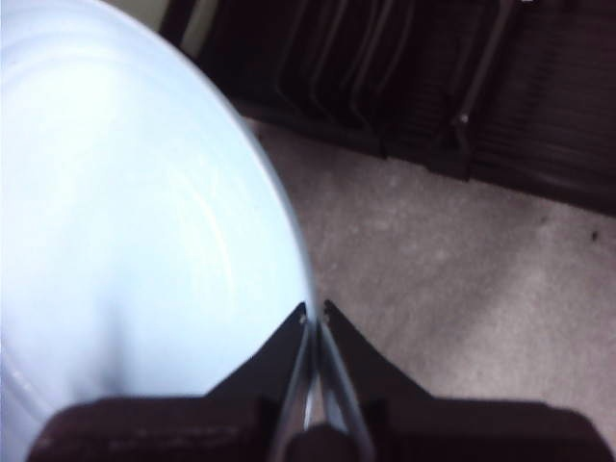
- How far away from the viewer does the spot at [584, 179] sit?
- The spot at [584, 179] lies at roughly 0.211 metres from the camera.
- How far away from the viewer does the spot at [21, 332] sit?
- The spot at [21, 332] lies at roughly 0.197 metres from the camera.
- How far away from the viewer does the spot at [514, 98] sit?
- The spot at [514, 98] lies at roughly 0.241 metres from the camera.
